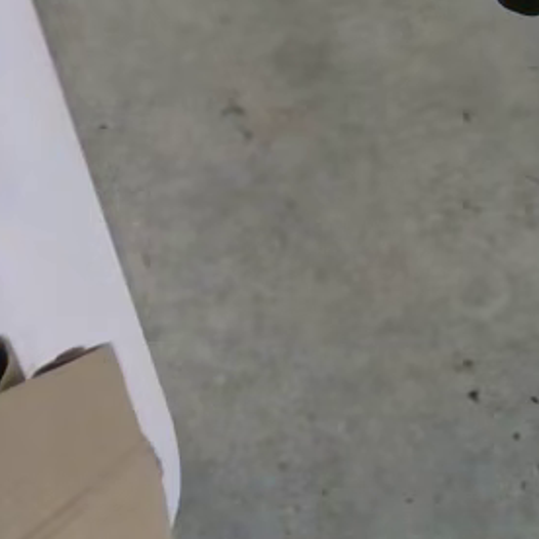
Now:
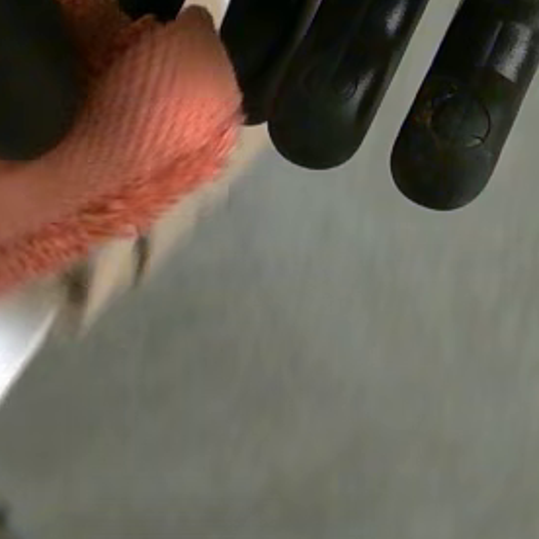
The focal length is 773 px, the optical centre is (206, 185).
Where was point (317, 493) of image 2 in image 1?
out of view
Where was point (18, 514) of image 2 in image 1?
out of view
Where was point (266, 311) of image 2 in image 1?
out of view
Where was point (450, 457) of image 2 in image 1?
out of view
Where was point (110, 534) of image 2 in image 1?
out of view
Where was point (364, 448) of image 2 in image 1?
out of view
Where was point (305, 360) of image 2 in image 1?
out of view
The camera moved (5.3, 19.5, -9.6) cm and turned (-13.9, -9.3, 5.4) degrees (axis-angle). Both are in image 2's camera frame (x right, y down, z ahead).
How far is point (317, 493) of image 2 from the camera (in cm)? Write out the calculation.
Same point in image 1: out of view, so can't triangulate
Estimated depth ≈ 93.3 cm
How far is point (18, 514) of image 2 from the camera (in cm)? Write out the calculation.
Same point in image 1: out of view, so can't triangulate
Estimated depth ≈ 110.9 cm
